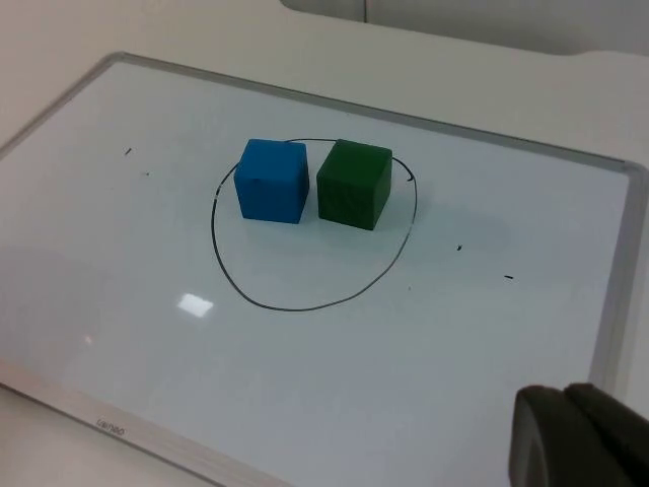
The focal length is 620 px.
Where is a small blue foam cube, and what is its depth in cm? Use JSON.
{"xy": [271, 175], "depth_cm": 49.1}
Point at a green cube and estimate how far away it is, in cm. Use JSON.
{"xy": [355, 177], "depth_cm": 48.5}
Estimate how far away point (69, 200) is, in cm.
56.1
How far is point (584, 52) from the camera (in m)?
0.715
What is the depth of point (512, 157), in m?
0.570
